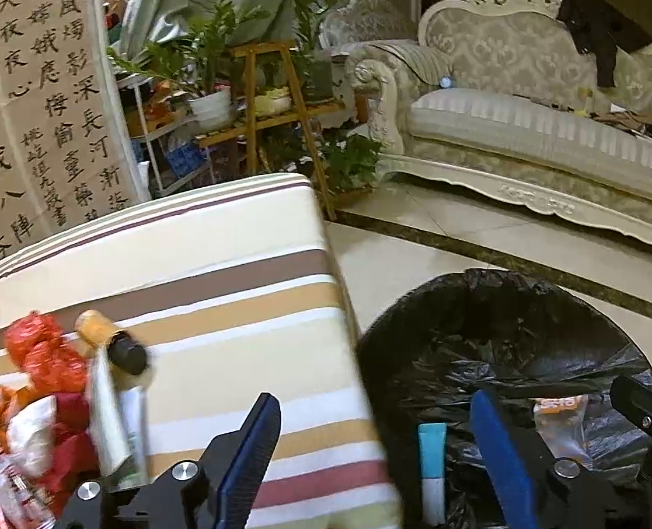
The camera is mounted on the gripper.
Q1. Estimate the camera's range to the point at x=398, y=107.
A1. about 1.466m

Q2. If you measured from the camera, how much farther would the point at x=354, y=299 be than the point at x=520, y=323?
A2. about 0.820m

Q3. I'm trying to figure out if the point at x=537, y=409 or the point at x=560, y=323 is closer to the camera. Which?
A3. the point at x=537, y=409

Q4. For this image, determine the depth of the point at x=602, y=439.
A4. about 0.198m

